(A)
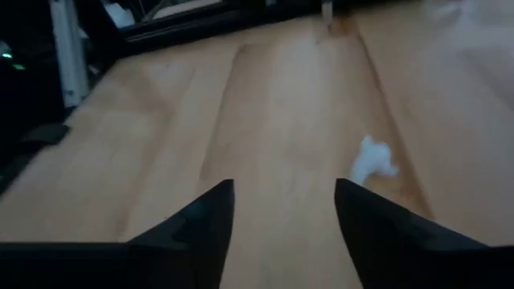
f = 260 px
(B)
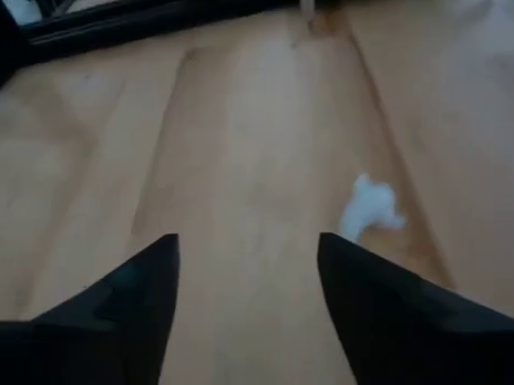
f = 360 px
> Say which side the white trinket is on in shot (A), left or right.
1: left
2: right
2: right
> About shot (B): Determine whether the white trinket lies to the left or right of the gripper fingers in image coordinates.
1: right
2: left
1: right
